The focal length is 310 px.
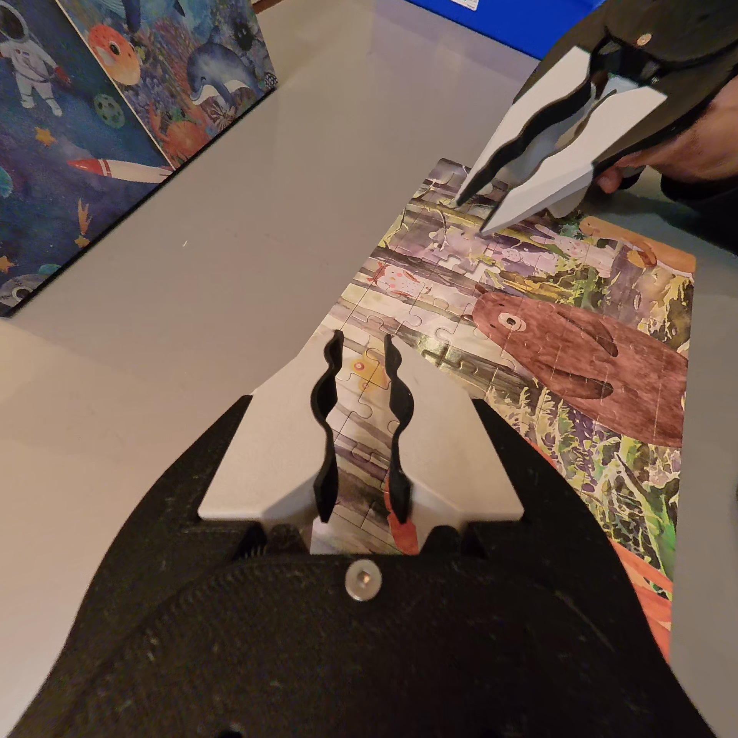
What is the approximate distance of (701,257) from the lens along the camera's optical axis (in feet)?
0.790

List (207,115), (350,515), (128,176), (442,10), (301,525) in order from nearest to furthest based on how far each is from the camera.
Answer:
1. (301,525)
2. (350,515)
3. (128,176)
4. (207,115)
5. (442,10)

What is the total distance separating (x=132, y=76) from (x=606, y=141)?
0.293 m

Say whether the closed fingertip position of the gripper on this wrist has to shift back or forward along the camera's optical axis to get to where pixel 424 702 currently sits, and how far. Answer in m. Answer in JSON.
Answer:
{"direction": "back", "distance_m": 0.114}

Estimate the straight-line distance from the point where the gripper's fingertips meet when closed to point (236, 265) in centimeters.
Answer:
11.7

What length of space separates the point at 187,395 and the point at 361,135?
0.265m

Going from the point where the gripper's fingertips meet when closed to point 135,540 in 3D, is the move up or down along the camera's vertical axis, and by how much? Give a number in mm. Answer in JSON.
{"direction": "down", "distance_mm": 47}

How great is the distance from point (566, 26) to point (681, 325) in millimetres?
353

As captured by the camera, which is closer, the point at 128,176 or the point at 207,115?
the point at 128,176

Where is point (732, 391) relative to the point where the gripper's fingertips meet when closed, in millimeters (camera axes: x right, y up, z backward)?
(225, -29, -39)

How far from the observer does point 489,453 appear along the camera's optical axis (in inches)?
3.04

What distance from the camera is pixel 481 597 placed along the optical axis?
48 mm

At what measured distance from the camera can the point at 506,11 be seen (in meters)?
0.350

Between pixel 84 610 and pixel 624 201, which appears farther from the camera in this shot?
pixel 624 201

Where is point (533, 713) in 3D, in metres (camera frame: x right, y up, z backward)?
(0.020, -0.042, -0.038)

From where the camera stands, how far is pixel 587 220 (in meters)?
0.249

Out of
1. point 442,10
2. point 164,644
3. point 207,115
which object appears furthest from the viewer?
point 442,10

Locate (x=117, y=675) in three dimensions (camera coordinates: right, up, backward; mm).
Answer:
(-33, -40, -41)

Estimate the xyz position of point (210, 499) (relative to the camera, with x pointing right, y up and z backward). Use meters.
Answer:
(-0.034, -0.028, -0.066)

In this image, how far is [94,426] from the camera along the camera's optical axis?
0.516 ft

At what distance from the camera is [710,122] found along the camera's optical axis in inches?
7.08

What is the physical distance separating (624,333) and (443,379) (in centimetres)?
17.7

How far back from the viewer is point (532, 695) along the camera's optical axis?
3.9 centimetres

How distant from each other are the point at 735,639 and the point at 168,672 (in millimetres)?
228

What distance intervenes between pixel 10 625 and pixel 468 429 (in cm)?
19.4

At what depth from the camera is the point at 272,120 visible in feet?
0.906
